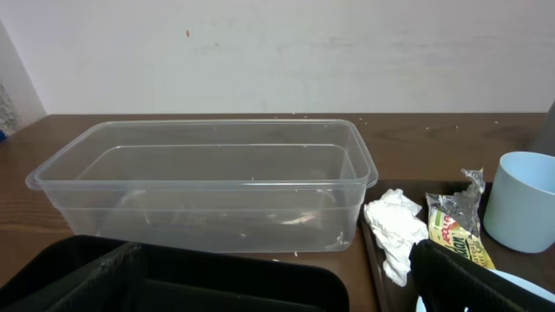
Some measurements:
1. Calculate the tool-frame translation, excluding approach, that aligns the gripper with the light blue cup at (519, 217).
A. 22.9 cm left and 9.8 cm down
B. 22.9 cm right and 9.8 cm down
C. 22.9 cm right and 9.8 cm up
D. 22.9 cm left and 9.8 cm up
B
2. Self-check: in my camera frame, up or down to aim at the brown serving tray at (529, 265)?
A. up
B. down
B
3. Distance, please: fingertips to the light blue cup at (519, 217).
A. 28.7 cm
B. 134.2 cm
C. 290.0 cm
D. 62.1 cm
A
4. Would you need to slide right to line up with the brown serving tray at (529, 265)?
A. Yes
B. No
A
